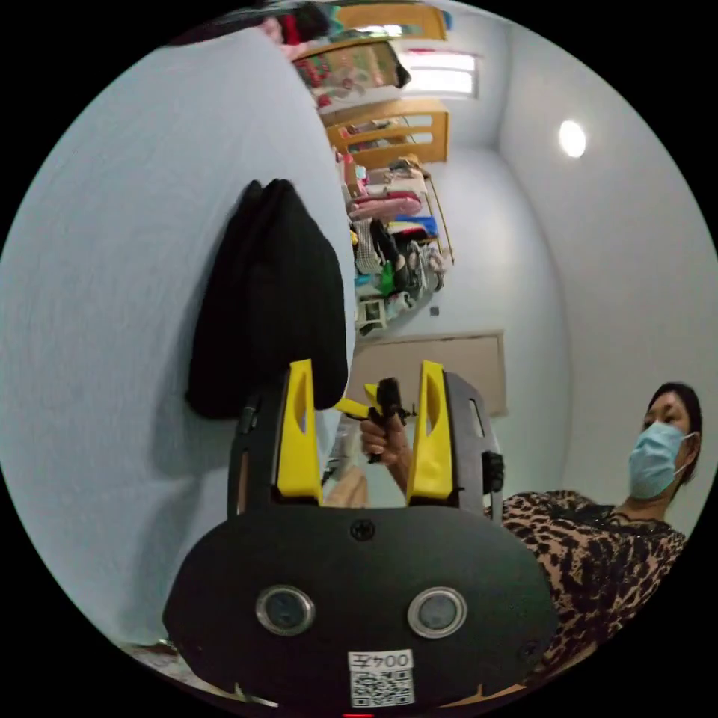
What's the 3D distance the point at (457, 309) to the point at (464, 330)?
Close to 23.9 cm.
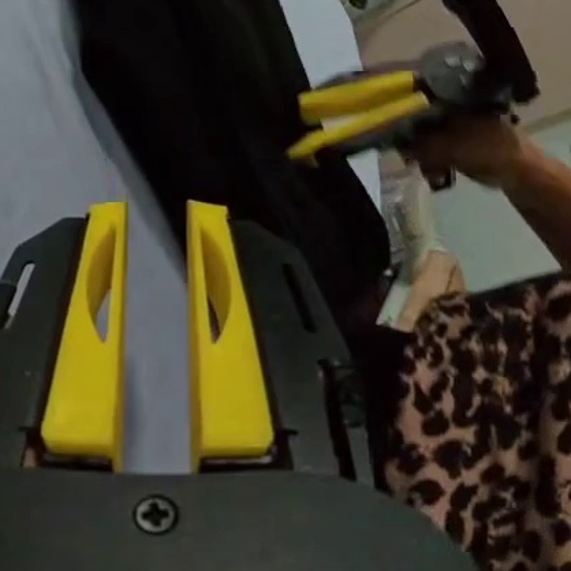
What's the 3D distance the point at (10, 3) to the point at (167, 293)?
Close to 22.0 cm.
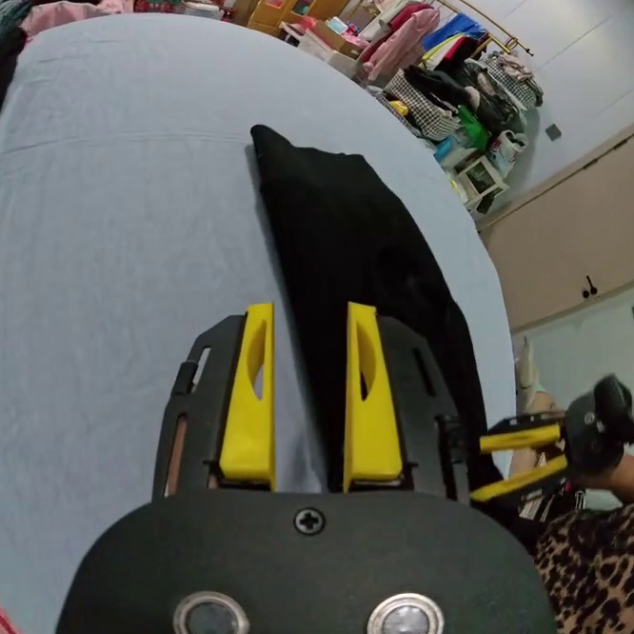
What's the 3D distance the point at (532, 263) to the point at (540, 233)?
Close to 21.2 cm.
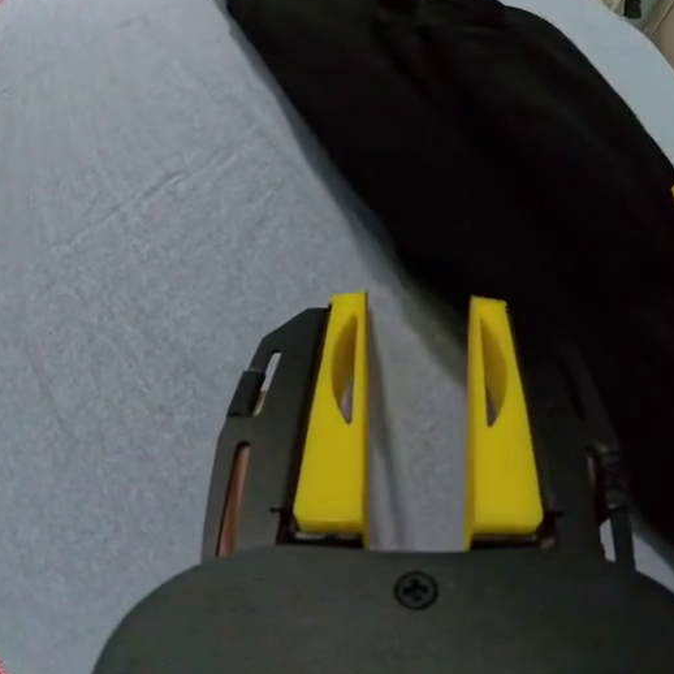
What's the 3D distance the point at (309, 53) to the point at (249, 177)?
Close to 7.7 cm.
